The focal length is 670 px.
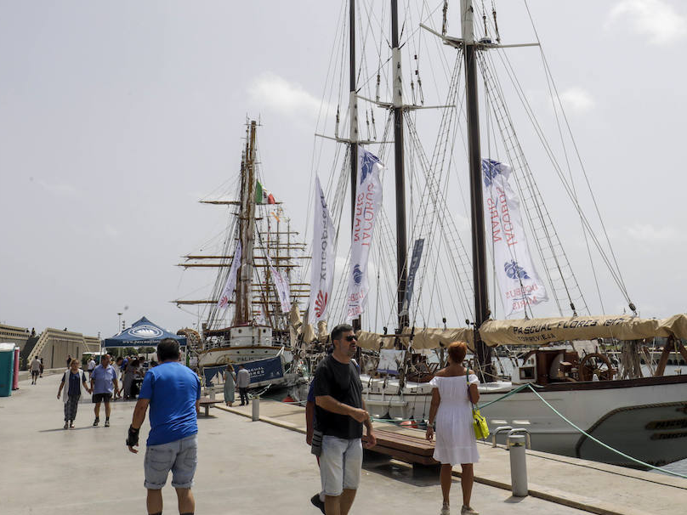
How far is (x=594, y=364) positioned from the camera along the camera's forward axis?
19.3 meters

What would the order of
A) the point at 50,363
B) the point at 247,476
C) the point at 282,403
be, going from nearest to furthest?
the point at 247,476 → the point at 282,403 → the point at 50,363

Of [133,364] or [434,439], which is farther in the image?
[133,364]

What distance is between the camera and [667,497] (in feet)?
25.9

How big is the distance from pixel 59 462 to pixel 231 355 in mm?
30392

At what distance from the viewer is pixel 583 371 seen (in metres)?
18.1

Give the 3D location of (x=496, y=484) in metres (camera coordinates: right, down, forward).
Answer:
(2.04, 2.99, 8.90)

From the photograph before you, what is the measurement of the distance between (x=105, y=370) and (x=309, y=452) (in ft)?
30.2

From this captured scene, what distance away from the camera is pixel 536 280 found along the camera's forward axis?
20.7 m

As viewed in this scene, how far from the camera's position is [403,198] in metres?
30.8

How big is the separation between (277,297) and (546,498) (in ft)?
139

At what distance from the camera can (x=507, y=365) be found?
23599mm

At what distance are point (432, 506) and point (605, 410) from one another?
8197 mm

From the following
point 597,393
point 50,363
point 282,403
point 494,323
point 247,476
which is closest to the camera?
point 247,476

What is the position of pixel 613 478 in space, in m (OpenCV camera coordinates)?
(3.71, 3.03, 9.09)

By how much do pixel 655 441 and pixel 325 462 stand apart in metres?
12.3

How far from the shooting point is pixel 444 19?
964 inches

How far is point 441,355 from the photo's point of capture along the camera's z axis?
21.9 meters

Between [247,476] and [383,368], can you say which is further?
[383,368]

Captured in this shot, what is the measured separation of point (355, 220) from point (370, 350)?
5288 millimetres

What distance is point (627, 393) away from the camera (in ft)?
47.8

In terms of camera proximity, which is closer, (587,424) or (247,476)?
(247,476)

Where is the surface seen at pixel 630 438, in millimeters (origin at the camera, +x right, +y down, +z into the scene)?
(6653, 4206, 15233)
